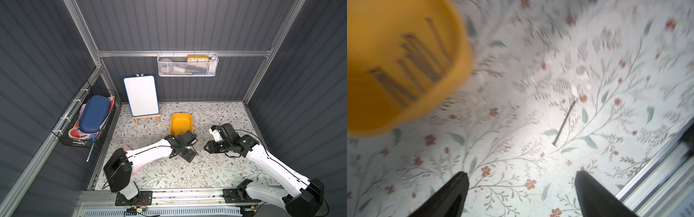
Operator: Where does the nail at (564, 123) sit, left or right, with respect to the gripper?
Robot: right
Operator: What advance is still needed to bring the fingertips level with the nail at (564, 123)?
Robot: 10.1 centimeters
